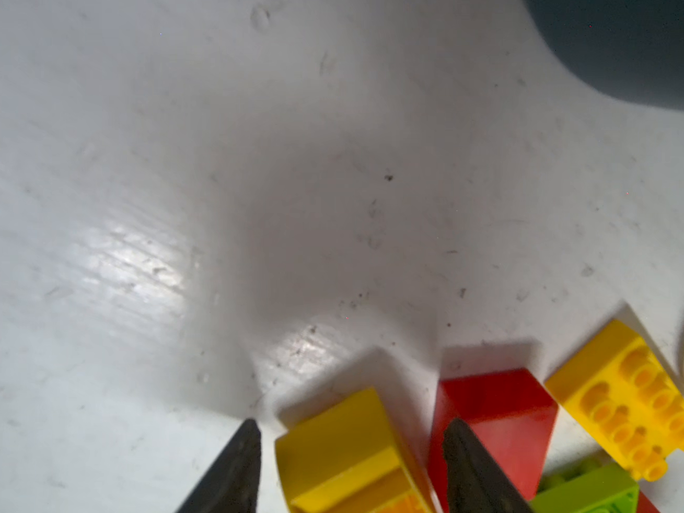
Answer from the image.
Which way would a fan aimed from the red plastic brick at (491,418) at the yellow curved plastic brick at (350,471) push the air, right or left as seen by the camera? left
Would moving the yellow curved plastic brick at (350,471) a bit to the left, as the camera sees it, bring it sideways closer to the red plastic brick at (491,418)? no
